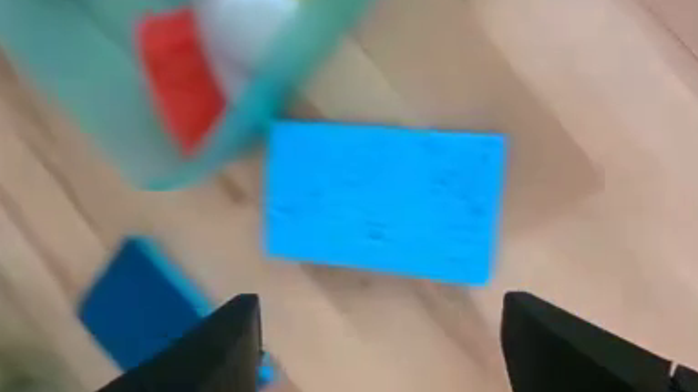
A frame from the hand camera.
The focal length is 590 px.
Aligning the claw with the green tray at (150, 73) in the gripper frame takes 94 mm left and 25 mm up.
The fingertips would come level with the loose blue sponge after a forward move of 148 mm.
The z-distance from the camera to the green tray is 260 mm.
